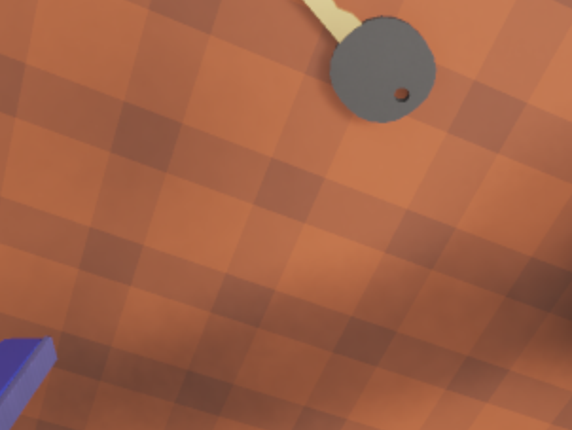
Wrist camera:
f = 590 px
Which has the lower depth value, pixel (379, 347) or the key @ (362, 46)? the key @ (362, 46)
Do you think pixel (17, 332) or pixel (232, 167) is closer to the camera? pixel (232, 167)
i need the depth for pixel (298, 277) approx. 181 mm
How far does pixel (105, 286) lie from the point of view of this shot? approx. 189 mm
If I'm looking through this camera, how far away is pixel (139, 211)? approx. 175 mm
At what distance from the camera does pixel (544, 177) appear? approx. 157 mm
